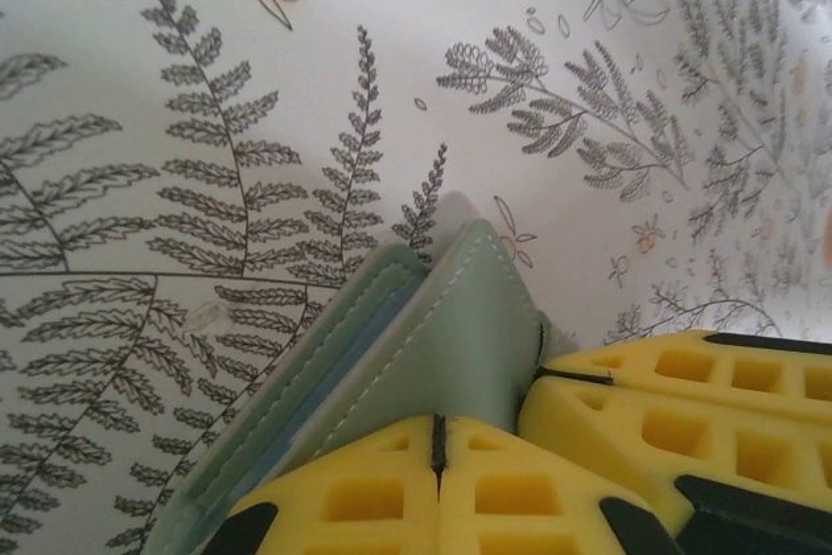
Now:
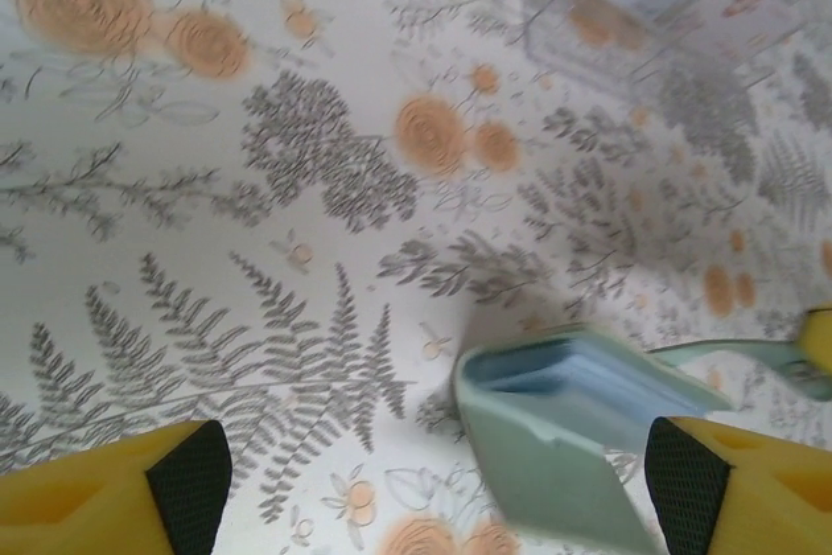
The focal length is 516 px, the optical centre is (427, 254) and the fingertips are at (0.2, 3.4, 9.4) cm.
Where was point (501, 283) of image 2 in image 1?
[624, 156]
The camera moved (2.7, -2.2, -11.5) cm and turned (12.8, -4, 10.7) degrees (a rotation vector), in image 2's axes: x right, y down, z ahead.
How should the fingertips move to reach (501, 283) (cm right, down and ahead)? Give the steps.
Match in image 1: (624, 156)
Lens distortion: small
Without the rotation = (624, 156) rotated by (-12.8, 4, -10.7) degrees = (650, 233)
Shift in x = 650 - 501 = 149 px
Pixels from centre = 650 - 427 = 223 px
Depth = (focal length * move right - pixels from centre * move ahead) / shift = (516 * 2.7 - 223 * (-11.5)) / 149 = (1393.2 - (-2564.5)) / 149 = 3957.7 / 149 = 26.6 cm
Right of the camera = (x - centre x) * depth / focal length = (501 - 427) * 26.6 / 516 = 3.8 cm
Down from the camera = (y - centre y) * depth / focal length = (283 - 254) * 26.6 / 516 = 1.5 cm
From the fingertips = (right, down, depth) - fingertips = (3.8, 1.5, 26.6) - (0.2, 3.4, 9.4) = (3.6, -1.9, 17.2) cm
If I closed now, would that point be between the fingertips? no
